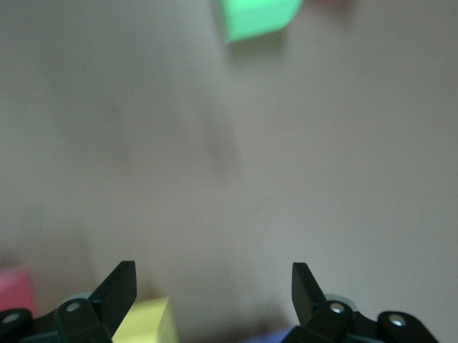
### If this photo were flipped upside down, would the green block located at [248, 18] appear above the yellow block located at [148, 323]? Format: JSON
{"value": "no"}

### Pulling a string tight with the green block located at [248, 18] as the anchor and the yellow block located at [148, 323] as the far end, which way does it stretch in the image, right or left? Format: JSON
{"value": "left"}

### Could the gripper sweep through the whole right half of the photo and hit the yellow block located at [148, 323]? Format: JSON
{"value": "no"}

